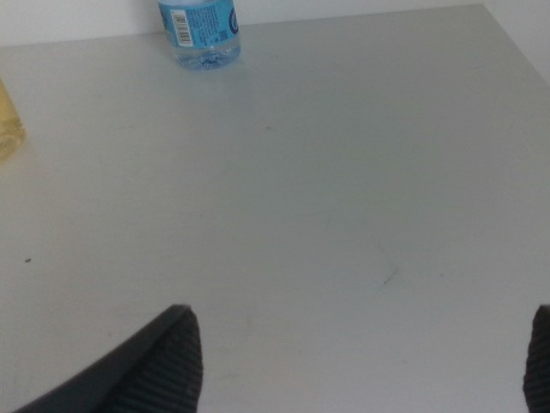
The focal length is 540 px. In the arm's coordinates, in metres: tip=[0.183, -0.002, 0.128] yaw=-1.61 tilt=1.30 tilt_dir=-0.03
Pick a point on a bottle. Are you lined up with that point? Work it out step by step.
Bottle: at (196, 5)
Where the gripper would land, going straight down: below the picture
Offset right in the picture ≈ -0.135 m
Offset up in the picture ≈ 0.415 m
Picture right, in the arm's axes = (cos(yaw), sin(yaw)) = (cos(-1.61), sin(-1.61)) = (-0.039, -0.999)
Picture up, in the arm's axes = (-sin(yaw), cos(yaw)) = (0.999, -0.039)
Move = offset right * picture right + offset up * picture up = -0.135 * (-0.039, -0.999) + 0.415 * (0.999, -0.039) = (0.420, 0.119) m
Target = tip + move = (0.183, -0.002) + (0.420, 0.119) = (0.603, 0.117) m
Distance to move = sqrt(0.420^2 + 0.119^2) = 0.437 m
Lined up (within 0.02 m)? 0.437 >= 0.02, so no
